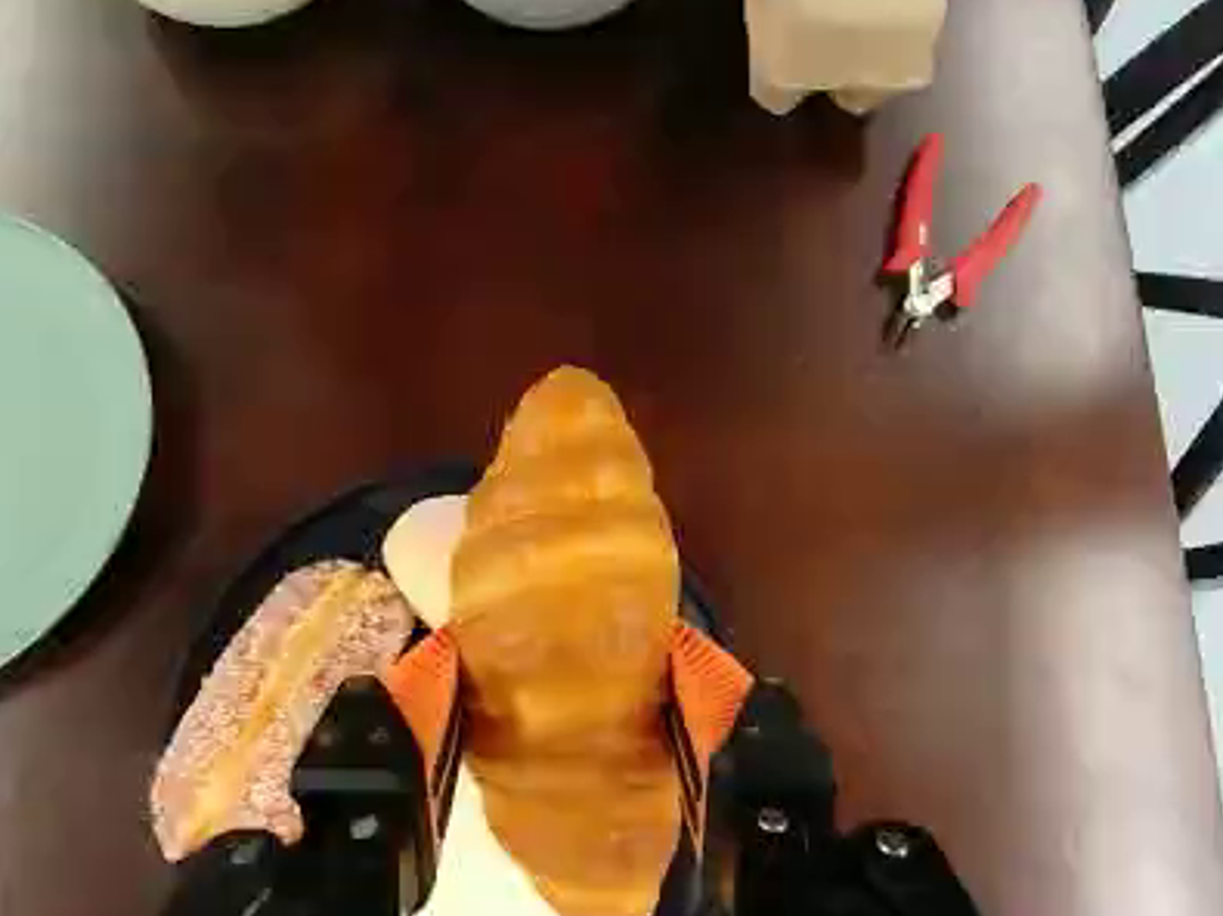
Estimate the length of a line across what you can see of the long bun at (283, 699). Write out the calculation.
True size: about 12.6 cm
Endpoints: (199, 849), (360, 563)
Apparent size = sqrt((360 - 199)^2 + (849 - 563)^2) = 328 px
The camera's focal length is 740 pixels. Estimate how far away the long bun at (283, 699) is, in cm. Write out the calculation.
Depth = focal length * true size / apparent size = 740 * 12.6 / 328 = 28.4 cm
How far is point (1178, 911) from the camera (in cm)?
33.7
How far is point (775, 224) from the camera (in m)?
0.409
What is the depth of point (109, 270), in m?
0.390
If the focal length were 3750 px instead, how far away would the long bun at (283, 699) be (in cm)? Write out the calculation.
Depth = focal length * true size / apparent size = 3750 * 12.6 / 328 = 144.1 cm
